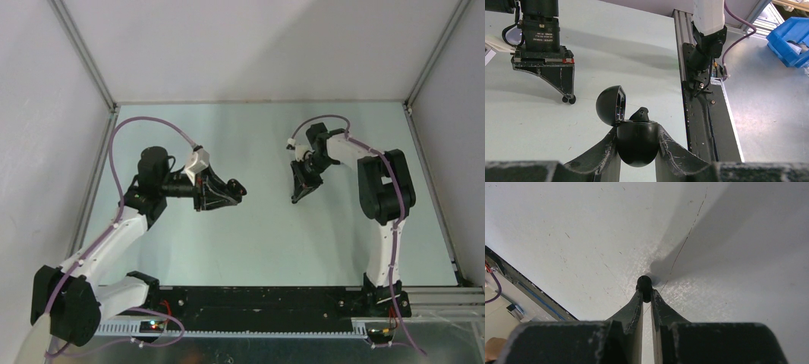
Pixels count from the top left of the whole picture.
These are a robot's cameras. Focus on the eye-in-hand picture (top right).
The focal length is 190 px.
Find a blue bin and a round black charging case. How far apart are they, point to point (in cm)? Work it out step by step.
Blue bin: at (801, 39), depth ≈ 78.1 cm
Round black charging case: at (637, 146), depth ≈ 11.2 cm
Difference across the image ≈ 73.2 cm
Depth difference = 78.1 - 11.2 = 66.9 cm
Total distance = √(difference across the image² + depth difference²) = √(73.2² + 66.9²) = 99.2 cm
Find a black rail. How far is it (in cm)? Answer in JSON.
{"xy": [700, 110], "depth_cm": 47.9}
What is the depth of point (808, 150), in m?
0.484
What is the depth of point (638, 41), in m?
0.588
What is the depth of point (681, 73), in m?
0.548
